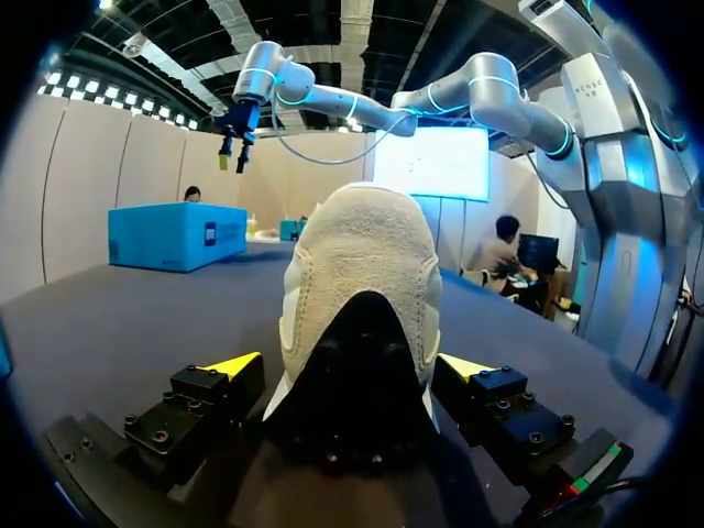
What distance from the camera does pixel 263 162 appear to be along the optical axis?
2398 mm

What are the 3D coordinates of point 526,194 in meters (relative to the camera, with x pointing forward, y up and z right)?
(2.157, 0.929, 2.171)

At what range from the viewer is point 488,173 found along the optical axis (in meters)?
1.491

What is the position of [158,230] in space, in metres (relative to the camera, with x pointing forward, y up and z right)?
(0.354, 0.080, -0.394)

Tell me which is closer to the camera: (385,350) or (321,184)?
(385,350)

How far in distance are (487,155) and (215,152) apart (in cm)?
277.7

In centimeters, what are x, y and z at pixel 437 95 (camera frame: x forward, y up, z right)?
(47.3, 47.8, 23.8)

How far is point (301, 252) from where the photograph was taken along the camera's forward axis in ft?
0.273

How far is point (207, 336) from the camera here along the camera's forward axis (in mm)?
183

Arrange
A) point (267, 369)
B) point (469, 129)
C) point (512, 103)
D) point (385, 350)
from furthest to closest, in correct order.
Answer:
point (469, 129), point (512, 103), point (267, 369), point (385, 350)

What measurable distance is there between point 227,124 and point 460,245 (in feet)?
7.011

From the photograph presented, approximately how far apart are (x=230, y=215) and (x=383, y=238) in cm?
62.4

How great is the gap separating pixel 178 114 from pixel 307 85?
5.795 m

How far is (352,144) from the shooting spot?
7.176 feet

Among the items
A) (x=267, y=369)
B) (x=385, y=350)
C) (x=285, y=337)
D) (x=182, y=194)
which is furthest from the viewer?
(x=182, y=194)

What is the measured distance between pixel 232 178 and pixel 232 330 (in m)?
2.826

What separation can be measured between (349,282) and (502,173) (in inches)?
109.41

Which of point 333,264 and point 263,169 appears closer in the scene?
point 333,264

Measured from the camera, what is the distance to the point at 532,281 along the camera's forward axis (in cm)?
182.3

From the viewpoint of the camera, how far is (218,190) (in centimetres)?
231.2

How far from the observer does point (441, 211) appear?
211.7cm

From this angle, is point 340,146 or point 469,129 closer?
point 469,129

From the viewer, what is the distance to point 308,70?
0.449 m
